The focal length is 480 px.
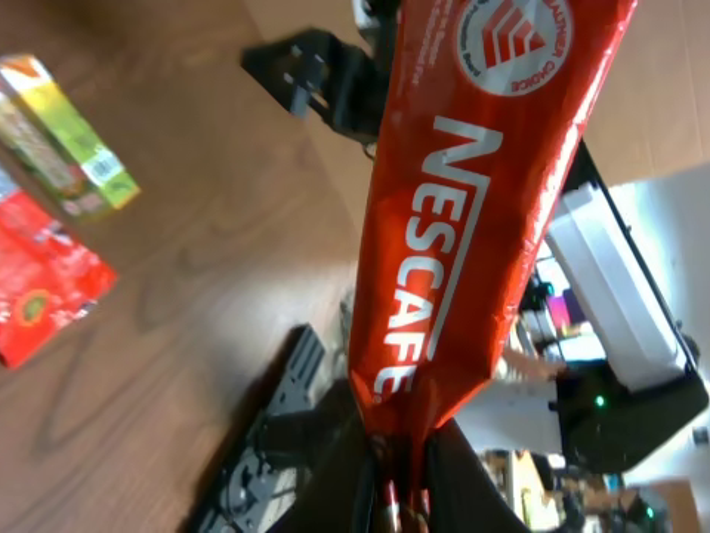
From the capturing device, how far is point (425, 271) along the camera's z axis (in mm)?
77

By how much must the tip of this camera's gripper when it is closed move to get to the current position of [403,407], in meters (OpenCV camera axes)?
(0.002, -0.010, -0.014)

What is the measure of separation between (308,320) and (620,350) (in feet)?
1.616

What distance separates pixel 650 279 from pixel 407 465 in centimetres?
37.9

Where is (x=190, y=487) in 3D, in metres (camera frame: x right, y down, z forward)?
(-0.167, 0.225, 0.500)

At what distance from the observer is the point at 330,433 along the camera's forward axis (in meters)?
0.507

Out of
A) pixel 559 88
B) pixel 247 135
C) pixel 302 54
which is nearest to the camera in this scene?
pixel 559 88

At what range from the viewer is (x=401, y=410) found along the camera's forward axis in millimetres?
81

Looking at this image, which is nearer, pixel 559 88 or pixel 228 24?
pixel 559 88

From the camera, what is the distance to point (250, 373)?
626 millimetres

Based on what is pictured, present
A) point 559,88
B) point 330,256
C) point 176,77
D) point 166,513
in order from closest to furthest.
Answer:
point 559,88
point 166,513
point 176,77
point 330,256

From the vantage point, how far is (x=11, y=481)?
1.199 ft

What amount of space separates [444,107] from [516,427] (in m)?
0.433

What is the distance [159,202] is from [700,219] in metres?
3.723

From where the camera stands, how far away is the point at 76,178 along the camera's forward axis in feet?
1.400

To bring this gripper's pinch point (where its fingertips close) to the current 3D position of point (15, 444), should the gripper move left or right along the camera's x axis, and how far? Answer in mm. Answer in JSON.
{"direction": "left", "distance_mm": 258}

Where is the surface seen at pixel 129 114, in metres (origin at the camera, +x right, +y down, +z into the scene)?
(-0.251, -0.170, 0.556)

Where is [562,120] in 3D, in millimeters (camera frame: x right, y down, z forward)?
(30, -21, 67)

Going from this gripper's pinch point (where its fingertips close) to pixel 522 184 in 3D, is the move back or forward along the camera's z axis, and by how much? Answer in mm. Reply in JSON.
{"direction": "back", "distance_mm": 25}

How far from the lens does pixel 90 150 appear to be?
430 millimetres

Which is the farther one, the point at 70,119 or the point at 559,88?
the point at 70,119

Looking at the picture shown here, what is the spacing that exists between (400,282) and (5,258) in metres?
0.391

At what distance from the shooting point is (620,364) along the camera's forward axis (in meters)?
0.393

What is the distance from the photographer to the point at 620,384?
403 millimetres

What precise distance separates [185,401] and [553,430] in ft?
1.227

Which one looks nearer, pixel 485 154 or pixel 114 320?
pixel 485 154

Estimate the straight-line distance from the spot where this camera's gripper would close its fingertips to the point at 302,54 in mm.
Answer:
341
